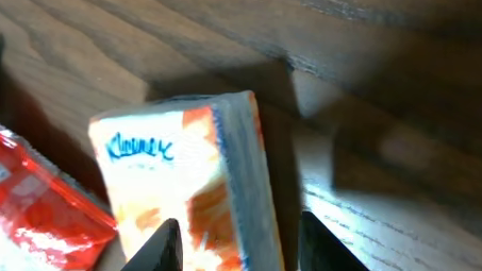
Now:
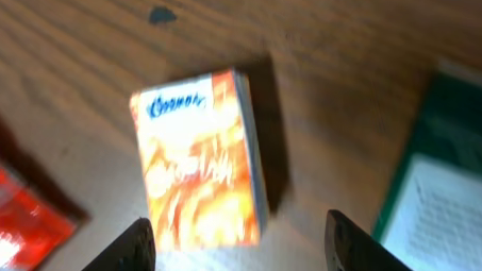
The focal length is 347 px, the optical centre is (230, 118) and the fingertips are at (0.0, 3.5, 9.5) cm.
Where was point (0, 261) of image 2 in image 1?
[53, 261]
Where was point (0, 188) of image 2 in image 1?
[33, 178]
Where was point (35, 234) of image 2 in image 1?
[82, 229]
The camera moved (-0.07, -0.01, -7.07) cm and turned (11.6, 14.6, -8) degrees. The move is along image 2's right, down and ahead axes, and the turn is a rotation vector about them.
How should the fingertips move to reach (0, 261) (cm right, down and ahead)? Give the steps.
Match in image 1: (53, 261)
Lens distortion: small
With the camera's turn undone = (53, 261) rotated by (-11.6, -14.6, 8) degrees = (-145, 352)
Disparity in x = -145 - 0 = -145 px
Pixels from centre = -145 - 230 = -375 px
Depth = (focal length × move right - pixels from centre × move ahead) / disparity = (347 × (-0.07) - (-375) × (-7.07)) / (-145) = (-24.29 - 2651.25) / (-145) = -2675.54 / (-145) = 18.5 cm
Right of the camera ≈ -12.5 cm
Down from the camera ≈ 7.7 cm
From the fingertips = (right, down, depth) - fingertips = (-12.5, 7.7, 18.5) - (0.0, 3.5, 9.5) = (-12.5, 4.2, 9.0) cm
Between the fingers? no
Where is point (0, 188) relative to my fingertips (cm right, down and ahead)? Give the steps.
Match in image 1: (33, 178)
Lens distortion: small
With the camera's turn undone = (33, 178) rotated by (-11.6, -14.6, 8) degrees = (-139, 233)
Disparity in x = -139 - 0 = -139 px
Pixels from centre = -139 - 230 = -369 px
Depth = (focal length × move right - pixels from centre × move ahead) / disparity = (347 × (-0.07) - (-369) × (-7.07)) / (-139) = (-24.29 - 2608.83) / (-139) = -2633.12 / (-139) = 18.9 cm
Right of the camera ≈ -12.7 cm
Down from the camera ≈ 3.9 cm
From the fingertips = (right, down, depth) - fingertips = (-12.7, 3.9, 18.9) - (0.0, 3.5, 9.5) = (-12.7, 0.4, 9.4) cm
Between the fingers? no
